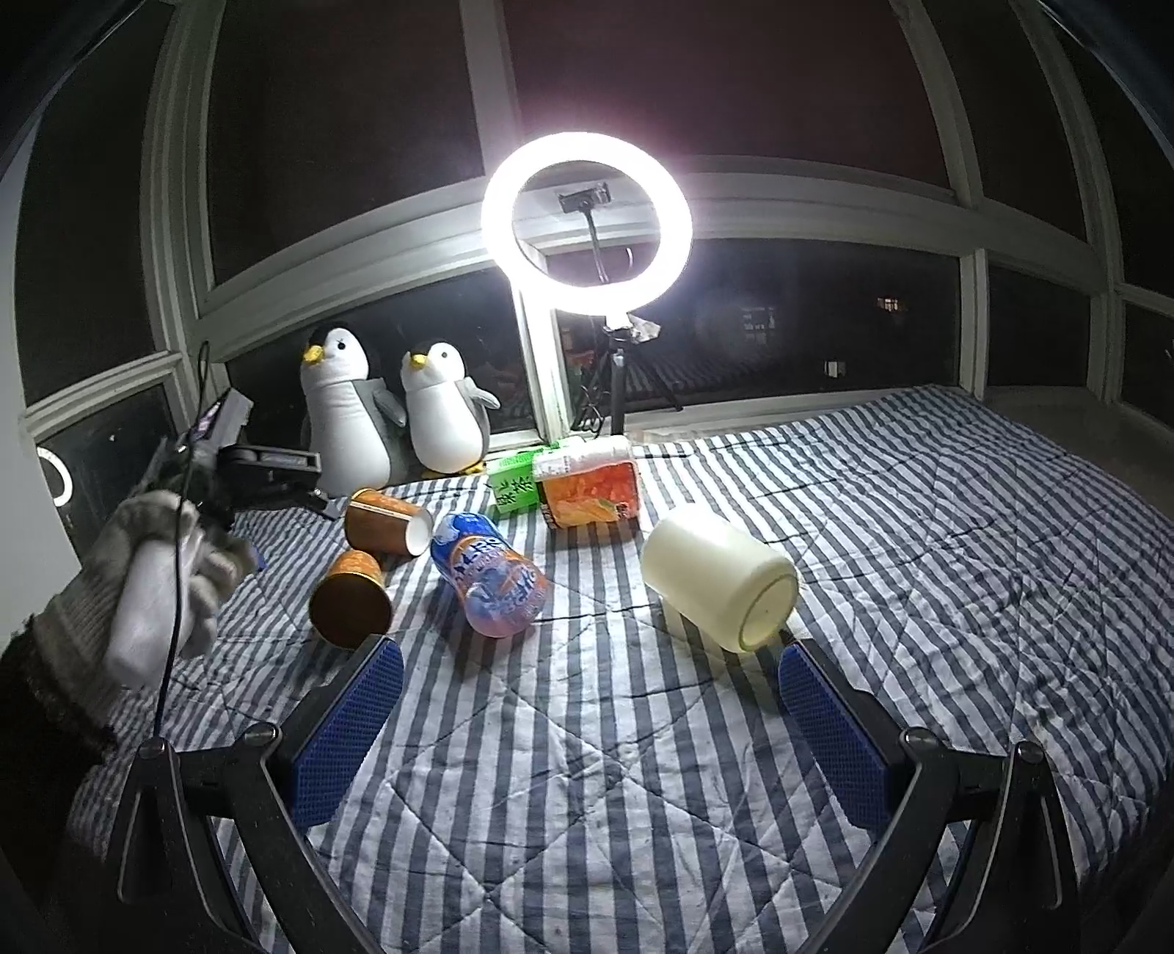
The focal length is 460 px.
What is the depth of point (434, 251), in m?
0.592
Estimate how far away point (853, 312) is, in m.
0.690
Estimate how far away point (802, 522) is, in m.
0.416
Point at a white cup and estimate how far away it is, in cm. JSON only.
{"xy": [735, 588], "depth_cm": 26.2}
